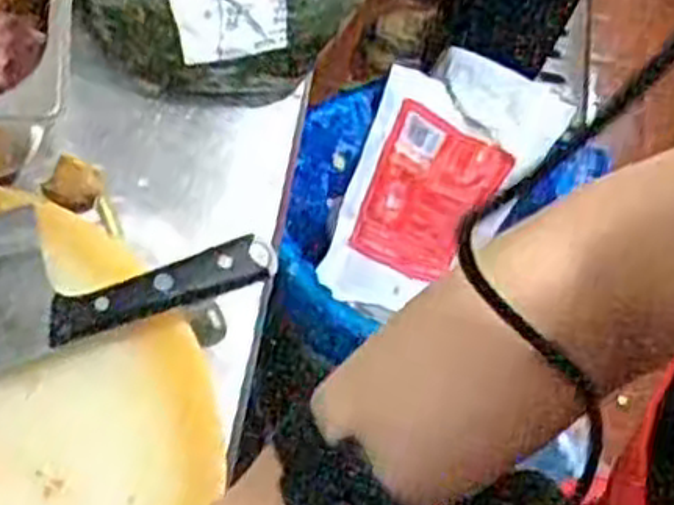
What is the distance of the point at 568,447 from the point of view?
0.378 m

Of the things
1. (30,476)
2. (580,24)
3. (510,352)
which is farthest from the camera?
(580,24)

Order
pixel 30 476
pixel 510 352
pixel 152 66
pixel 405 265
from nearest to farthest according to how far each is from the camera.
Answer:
1. pixel 510 352
2. pixel 30 476
3. pixel 152 66
4. pixel 405 265

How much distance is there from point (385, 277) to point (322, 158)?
6.33 inches

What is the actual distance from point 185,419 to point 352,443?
193 mm

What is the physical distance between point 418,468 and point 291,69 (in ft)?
1.237

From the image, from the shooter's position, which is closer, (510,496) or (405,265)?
(510,496)

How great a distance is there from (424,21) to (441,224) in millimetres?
629

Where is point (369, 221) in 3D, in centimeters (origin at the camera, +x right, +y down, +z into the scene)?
(3.8, -3.8, 123.1)

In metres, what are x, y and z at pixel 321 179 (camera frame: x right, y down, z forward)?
(-0.019, -0.088, 1.216)

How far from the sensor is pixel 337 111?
4.043 feet

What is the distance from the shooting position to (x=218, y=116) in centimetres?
69.5

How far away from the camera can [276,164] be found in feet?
2.315

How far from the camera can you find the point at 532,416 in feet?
1.232

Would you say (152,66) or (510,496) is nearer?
(510,496)

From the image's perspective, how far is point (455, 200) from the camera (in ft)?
4.126

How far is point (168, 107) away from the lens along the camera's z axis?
68.5 cm

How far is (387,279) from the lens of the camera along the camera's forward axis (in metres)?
1.229

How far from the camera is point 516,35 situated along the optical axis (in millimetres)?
1847

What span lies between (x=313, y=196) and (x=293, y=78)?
50.8 cm

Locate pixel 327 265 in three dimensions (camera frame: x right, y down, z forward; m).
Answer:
(-0.012, 0.015, 1.211)

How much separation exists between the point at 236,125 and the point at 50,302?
0.662 feet
